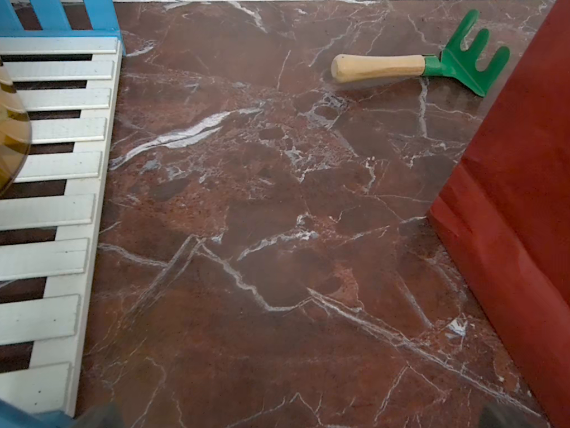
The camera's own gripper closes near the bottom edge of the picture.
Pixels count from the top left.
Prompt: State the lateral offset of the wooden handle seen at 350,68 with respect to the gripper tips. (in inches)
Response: right: 1.8 inches

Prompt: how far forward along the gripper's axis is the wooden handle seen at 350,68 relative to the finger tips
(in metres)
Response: 0.275 metres

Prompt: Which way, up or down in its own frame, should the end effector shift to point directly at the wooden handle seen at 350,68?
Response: up

